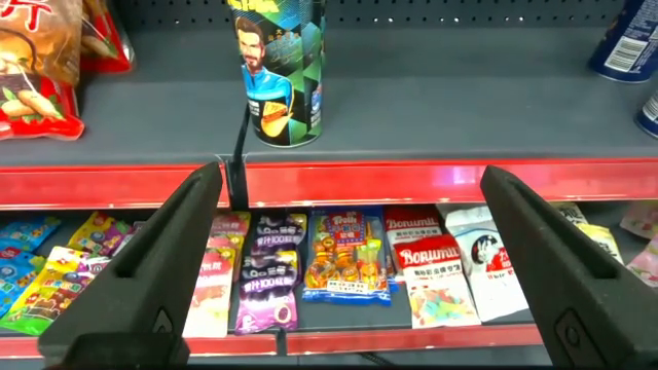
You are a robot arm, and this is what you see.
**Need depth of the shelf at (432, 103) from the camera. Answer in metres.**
0.365 m

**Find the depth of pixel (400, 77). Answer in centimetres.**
40.6 cm

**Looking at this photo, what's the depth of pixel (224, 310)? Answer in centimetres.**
61.8 cm

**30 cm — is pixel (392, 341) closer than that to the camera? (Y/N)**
N

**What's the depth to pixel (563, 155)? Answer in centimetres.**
30.7 cm

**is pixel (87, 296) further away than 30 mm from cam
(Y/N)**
Y

